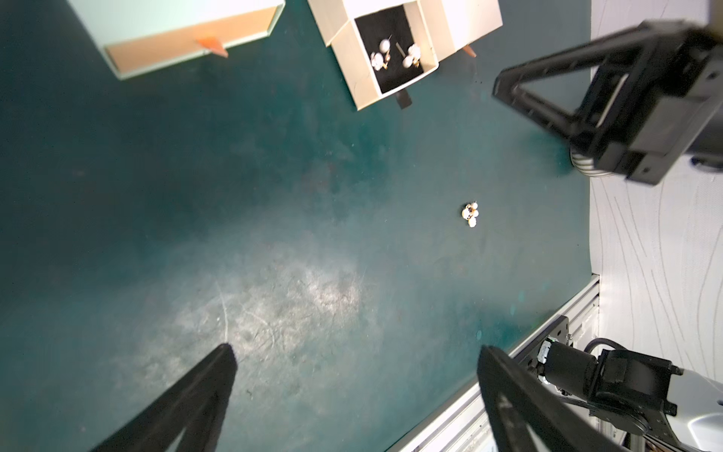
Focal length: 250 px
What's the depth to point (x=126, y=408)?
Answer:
0.139 m.
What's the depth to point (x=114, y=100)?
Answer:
0.130 m.
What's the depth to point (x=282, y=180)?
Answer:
0.179 m.
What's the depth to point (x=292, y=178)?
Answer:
0.183 m.
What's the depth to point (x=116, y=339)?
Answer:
0.135 m.
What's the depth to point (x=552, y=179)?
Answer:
0.427 m.
